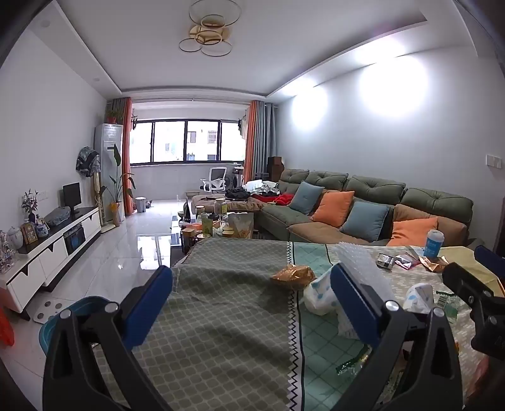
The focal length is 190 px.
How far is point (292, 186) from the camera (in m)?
2.78
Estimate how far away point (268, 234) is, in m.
2.25
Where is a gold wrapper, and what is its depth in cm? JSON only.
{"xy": [295, 277], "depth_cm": 28.0}
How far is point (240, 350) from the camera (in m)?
0.17
